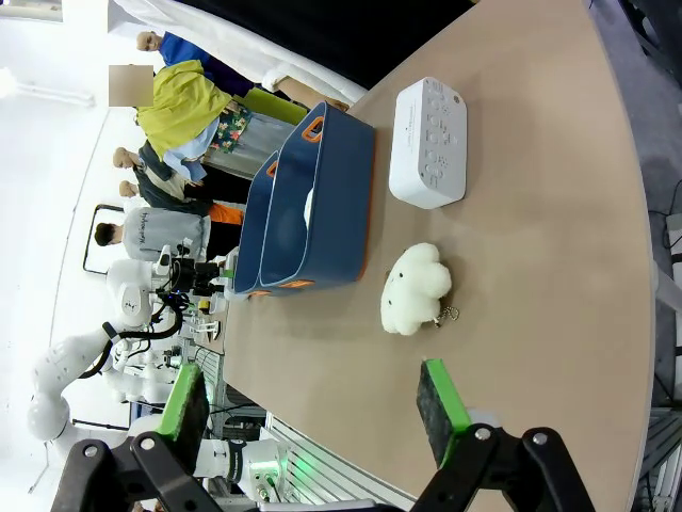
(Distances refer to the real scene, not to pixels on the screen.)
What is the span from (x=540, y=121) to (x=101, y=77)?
5611 millimetres

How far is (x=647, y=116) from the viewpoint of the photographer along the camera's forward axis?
3.308 feet

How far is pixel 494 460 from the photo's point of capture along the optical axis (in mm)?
87

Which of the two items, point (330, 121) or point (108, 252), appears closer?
point (330, 121)

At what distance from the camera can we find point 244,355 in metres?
1.001

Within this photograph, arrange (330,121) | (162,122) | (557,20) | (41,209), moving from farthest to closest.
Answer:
1. (41,209)
2. (162,122)
3. (330,121)
4. (557,20)

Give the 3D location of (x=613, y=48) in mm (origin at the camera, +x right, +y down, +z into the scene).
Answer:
(1123, -887, 1128)

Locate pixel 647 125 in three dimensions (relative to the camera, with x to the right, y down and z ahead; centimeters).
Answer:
(110.2, -49.8, 101.2)

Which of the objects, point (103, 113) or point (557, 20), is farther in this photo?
point (103, 113)

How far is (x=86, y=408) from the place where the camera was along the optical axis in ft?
12.594

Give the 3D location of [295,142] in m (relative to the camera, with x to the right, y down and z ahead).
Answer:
(-0.084, -0.221, 0.681)

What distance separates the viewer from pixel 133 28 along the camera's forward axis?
10.101 ft

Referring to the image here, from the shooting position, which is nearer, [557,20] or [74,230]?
[557,20]

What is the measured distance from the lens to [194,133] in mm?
1883

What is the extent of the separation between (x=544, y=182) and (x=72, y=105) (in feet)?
20.557

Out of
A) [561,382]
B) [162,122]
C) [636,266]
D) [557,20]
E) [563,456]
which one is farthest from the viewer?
[162,122]

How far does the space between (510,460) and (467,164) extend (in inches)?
14.25

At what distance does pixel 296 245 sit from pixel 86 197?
521.7 centimetres

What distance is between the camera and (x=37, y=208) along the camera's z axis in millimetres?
4039

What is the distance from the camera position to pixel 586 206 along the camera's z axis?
264mm

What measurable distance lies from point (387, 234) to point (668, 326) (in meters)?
0.978

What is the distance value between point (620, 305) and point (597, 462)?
0.115 metres

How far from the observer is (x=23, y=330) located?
12.265 feet
